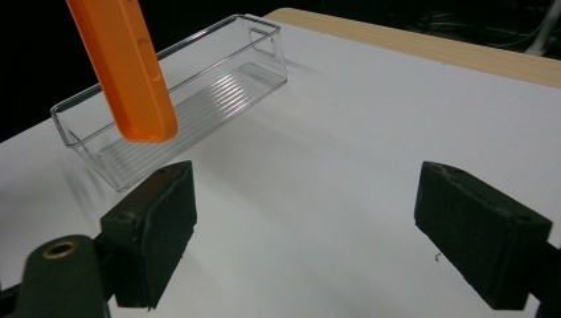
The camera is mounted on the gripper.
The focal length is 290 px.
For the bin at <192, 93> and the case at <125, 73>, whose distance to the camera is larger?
the bin

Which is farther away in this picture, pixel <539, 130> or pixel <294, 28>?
pixel <294, 28>

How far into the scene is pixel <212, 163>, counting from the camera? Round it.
31 centimetres

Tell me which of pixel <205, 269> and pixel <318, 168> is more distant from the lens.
pixel <318, 168>

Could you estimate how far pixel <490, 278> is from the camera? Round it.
7 centimetres

